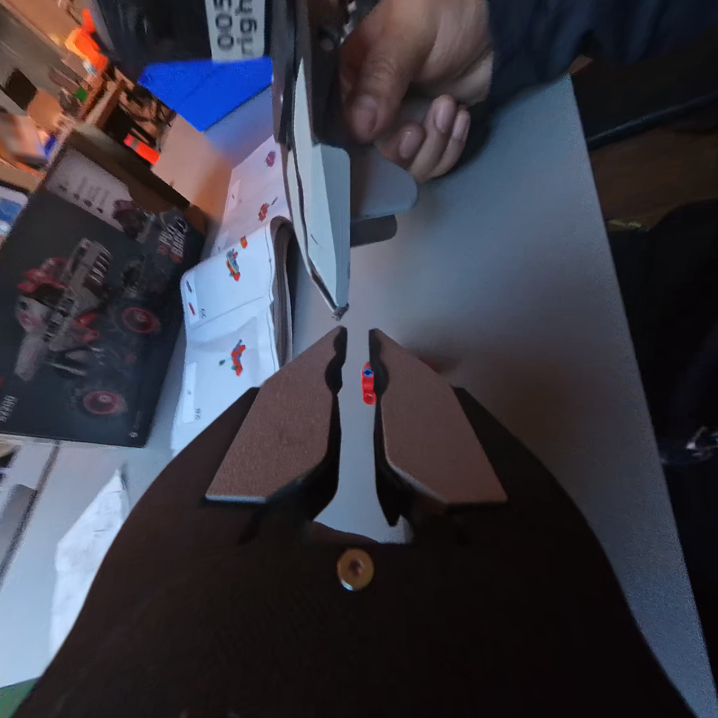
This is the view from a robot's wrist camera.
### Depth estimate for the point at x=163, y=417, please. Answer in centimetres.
28.9 cm

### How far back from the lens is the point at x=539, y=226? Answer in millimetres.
160 mm

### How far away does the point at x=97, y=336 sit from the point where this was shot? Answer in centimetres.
26.9 cm

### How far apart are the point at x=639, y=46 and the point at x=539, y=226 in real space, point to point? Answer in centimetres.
12.6 cm

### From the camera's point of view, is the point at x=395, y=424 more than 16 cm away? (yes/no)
no

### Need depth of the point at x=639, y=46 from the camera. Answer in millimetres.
172 mm

